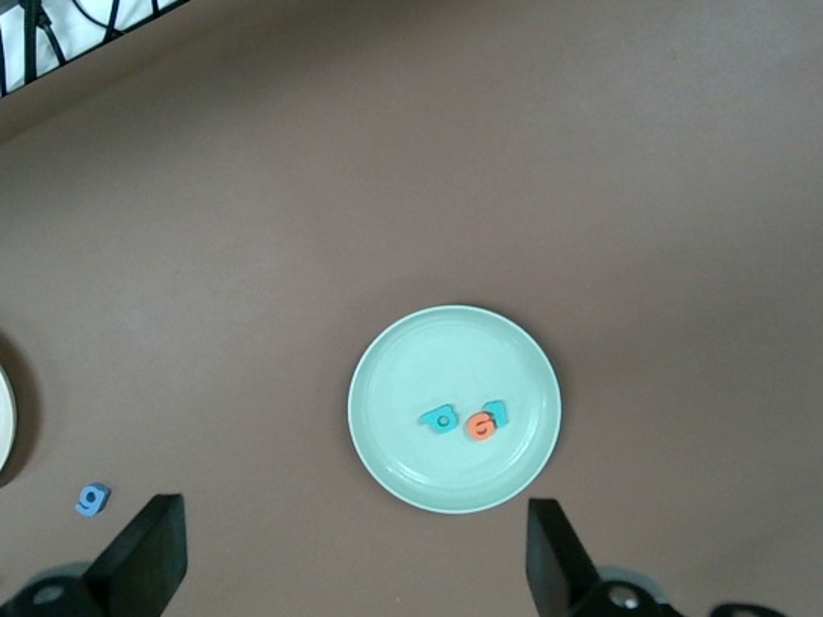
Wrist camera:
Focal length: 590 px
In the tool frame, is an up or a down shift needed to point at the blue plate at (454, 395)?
down
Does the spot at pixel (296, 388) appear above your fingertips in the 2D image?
yes
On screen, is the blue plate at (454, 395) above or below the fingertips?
above
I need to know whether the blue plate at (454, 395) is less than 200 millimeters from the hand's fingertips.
no
